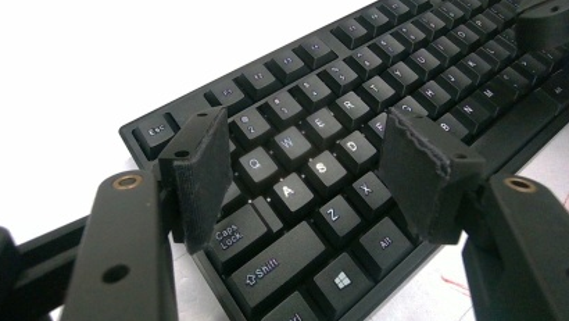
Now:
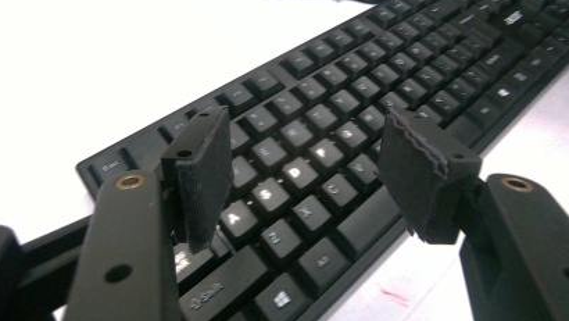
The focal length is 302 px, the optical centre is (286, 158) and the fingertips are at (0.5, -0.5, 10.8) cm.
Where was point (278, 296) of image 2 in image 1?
[338, 277]
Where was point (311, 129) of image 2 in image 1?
[340, 120]
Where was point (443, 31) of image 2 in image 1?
[491, 13]
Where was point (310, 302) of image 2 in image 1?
[371, 285]
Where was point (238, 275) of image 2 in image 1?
[293, 253]
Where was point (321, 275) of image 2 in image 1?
[383, 257]
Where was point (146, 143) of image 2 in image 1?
[191, 109]
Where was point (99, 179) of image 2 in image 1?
[143, 145]
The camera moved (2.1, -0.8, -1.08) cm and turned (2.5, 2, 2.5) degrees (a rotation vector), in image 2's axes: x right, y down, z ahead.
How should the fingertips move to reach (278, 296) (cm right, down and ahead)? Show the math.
Match in image 1: (338, 277)
Lens distortion: small
Without the rotation = (338, 277) rotated by (-2.5, -2, -2.5) degrees = (334, 290)
Parallax in x = 334 - 278 = 56 px
Pixels from centre = 334 - 286 = 48 px
Depth = (focal length * move right - pixels from centre * move ahead) / parallax = (302 * 2.1 - 48 * (-1.08)) / 56 = (634.2 - (-51.84)) / 56 = 686.04 / 56 = 12.3 cm
Right of the camera = (x - centre x) * depth / focal length = (278 - 286) * 12.3 / 302 = -0.3 cm
Down from the camera = (y - centre y) * depth / focal length = (296 - 158) * 12.3 / 302 = 5.6 cm
Offset = (right, down, depth) - fingertips = (-0.3, 5.6, 12.3) - (0.5, -0.5, 10.8) = (-0.8, 6.1, 1.5) cm
Would closing now pinch that exact spot? no
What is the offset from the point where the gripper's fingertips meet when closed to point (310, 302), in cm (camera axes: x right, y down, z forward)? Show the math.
Match in image 1: (371, 285)
Lens distortion: small
Without the rotation = (371, 285) rotated by (-2.5, -2, -2.5) degrees = (367, 296)
Parallax in x = 367 - 310 = 57 px
Pixels from centre = 367 - 286 = 81 px
Depth = (focal length * move right - pixels from centre * move ahead) / parallax = (302 * 2.1 - 81 * (-1.08)) / 57 = (634.2 - (-87.48)) / 57 = 721.68 / 57 = 12.7 cm
Right of the camera = (x - centre x) * depth / focal length = (310 - 286) * 12.7 / 302 = 1.0 cm
Down from the camera = (y - centre y) * depth / focal length = (302 - 158) * 12.7 / 302 = 6.1 cm
Offset = (right, down, depth) - fingertips = (1.0, 6.1, 12.7) - (0.5, -0.5, 10.8) = (0.5, 6.6, 1.9) cm
Would closing now pinch that exact spot? no
